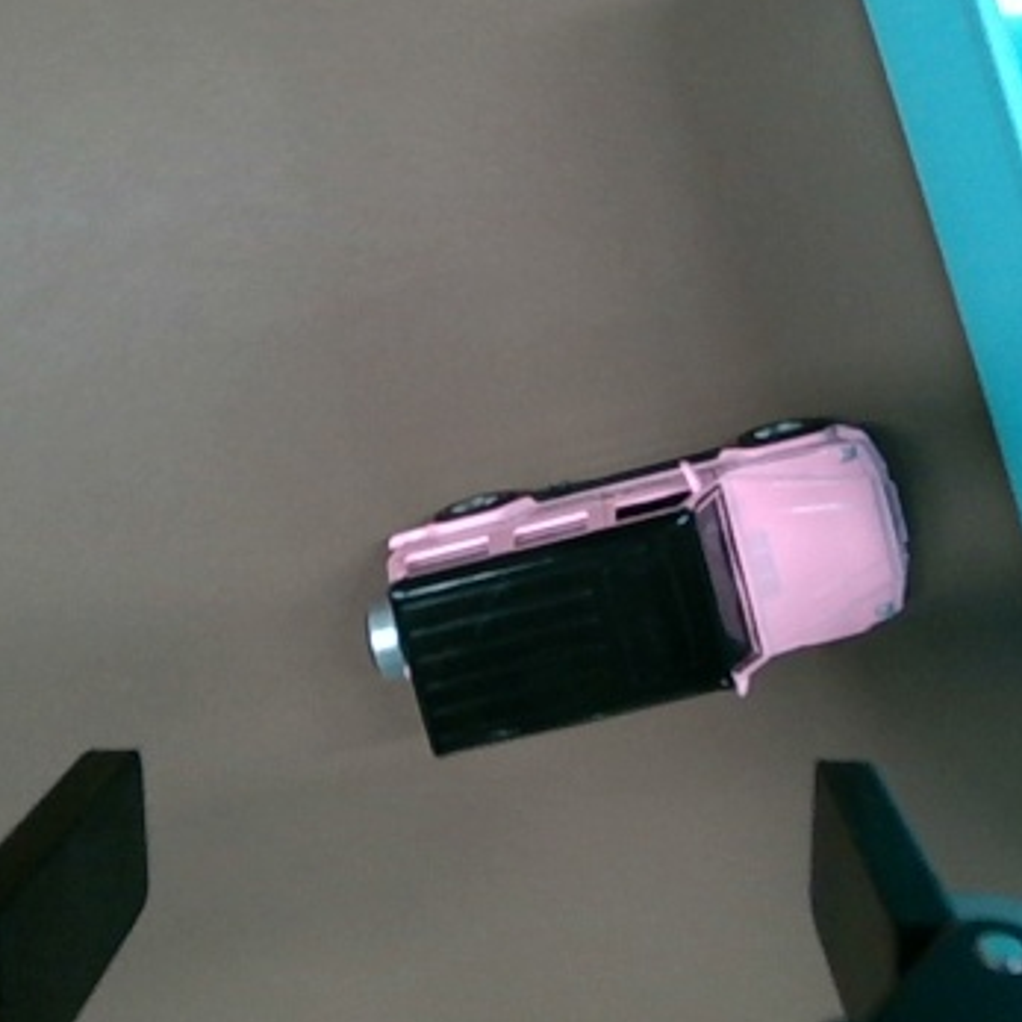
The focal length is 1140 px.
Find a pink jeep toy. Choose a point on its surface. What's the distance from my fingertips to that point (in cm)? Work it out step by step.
Where the fingertips would meet: pixel (488, 781), depth ≈ 16.4 cm
Pink jeep toy: pixel (593, 599), depth ≈ 26.3 cm
Ahead = object depth - fingertip depth = 26.3 - 16.4 = 9.9 cm
Right of the fingertips ≈ 1.8 cm
Down from the fingertips ≈ -0.6 cm
Total distance = √(ahead² + right² + down²) = √(9.9² + 1.8² + (-0.6)²) = 10.1 cm
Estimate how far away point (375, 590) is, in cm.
30.5
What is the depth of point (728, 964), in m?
0.31
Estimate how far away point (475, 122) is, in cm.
29.4
